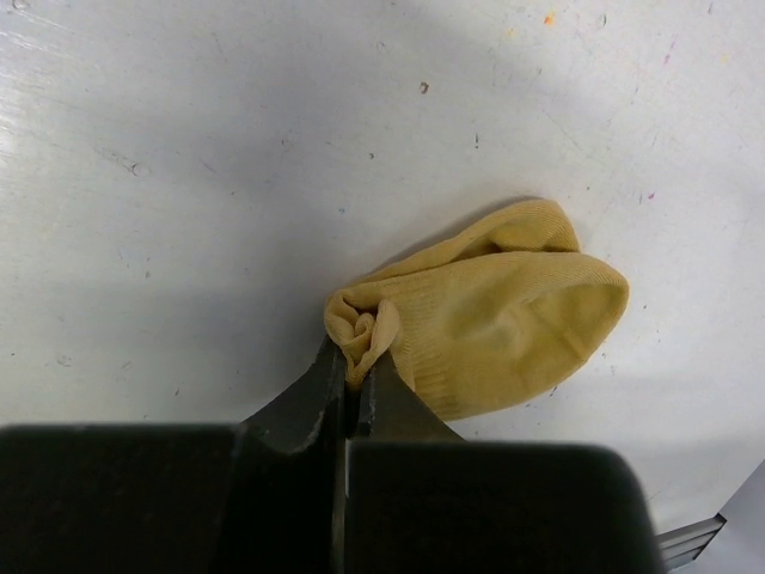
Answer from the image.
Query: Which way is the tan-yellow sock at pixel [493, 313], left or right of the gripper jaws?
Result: Right.
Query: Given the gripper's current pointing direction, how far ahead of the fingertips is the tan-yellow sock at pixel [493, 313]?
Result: 1.8 centimeters.
